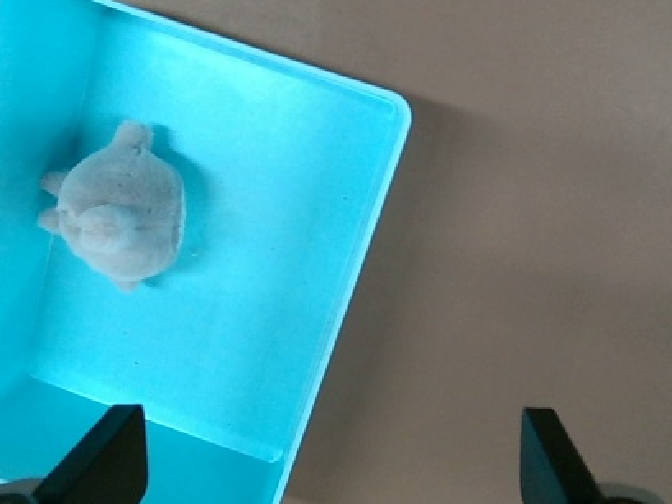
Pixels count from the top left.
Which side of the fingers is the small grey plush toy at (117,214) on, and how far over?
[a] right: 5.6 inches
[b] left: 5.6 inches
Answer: b
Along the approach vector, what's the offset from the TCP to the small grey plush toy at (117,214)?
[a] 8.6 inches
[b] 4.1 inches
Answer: a
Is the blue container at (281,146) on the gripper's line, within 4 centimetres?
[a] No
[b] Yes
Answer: a
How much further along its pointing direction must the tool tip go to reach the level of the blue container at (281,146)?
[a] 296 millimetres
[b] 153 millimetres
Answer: a
